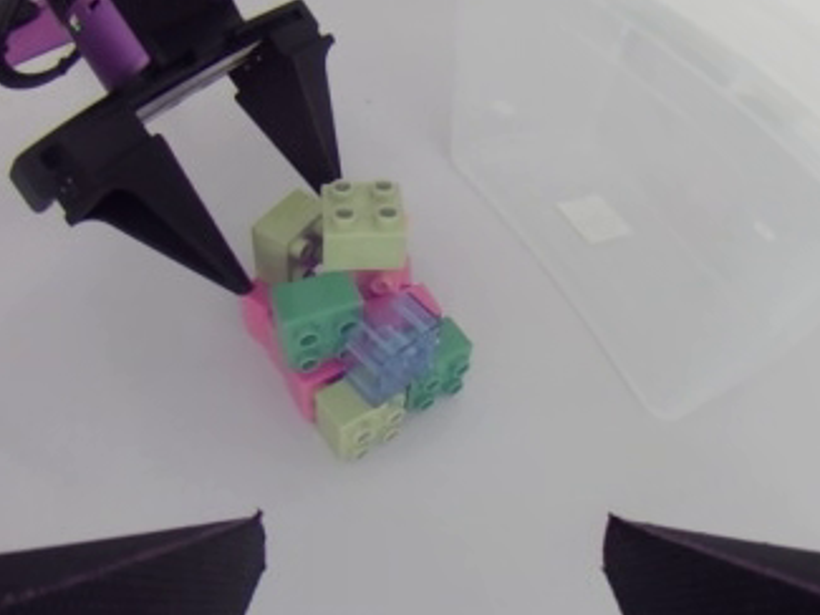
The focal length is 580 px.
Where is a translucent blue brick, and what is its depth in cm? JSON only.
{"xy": [389, 359], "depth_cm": 20.9}
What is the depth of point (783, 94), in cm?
13.4
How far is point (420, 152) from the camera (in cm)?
36.9
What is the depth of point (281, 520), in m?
0.224
